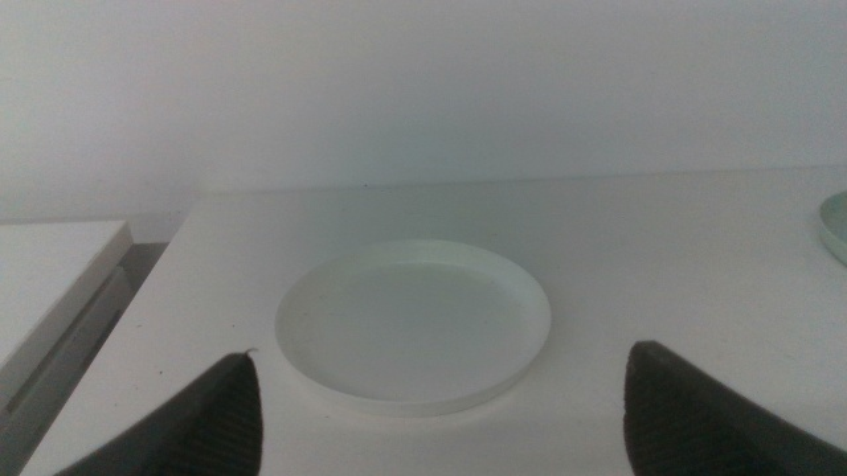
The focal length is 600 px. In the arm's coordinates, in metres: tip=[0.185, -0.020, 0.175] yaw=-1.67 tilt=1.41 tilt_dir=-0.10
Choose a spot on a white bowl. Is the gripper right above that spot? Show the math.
White bowl: pixel (414, 324)
Where the gripper would land: below the image
Offset right in the image ≈ -0.008 m
Offset up in the image ≈ 0.249 m
Image right, in the arm's axes = (cos(yaw), sin(yaw)) = (cos(-1.67), sin(-1.67)) = (-0.099, -0.995)
Image up, in the arm's axes = (-sin(yaw), cos(yaw)) = (0.995, -0.099)
Move = offset right · image right + offset up · image up = -0.008 · (-0.099, -0.995) + 0.249 · (0.995, -0.099) = (0.249, -0.017) m
New position = tip + move = (0.185, -0.020) + (0.249, -0.017) = (0.434, -0.037) m
Length of the move = √(0.249² + (-0.017)²) = 0.250 m
Lined up (within 0.02 m)? 0.250 ≥ 0.02, so no
